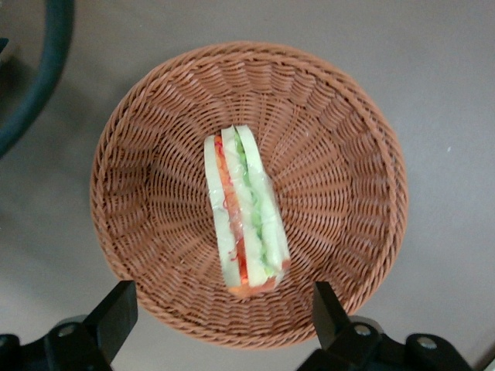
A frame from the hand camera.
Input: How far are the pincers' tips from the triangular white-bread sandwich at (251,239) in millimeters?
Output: It's 61 mm.
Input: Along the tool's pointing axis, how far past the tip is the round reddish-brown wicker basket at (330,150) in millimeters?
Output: It's 149 mm.
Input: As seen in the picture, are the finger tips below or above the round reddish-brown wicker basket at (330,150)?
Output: The finger tips appear below the round reddish-brown wicker basket at (330,150) in the picture.
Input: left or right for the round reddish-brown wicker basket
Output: The round reddish-brown wicker basket? right.
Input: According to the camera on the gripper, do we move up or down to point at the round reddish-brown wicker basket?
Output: It's up.
